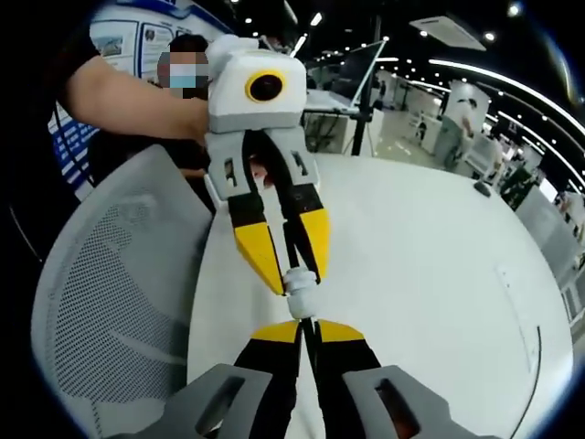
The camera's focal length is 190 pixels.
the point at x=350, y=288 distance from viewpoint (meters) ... 0.239
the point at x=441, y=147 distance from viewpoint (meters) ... 2.693
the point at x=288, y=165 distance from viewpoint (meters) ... 0.142
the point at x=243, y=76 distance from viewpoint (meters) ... 0.095
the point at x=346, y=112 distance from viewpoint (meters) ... 0.460
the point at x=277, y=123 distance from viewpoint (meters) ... 0.145
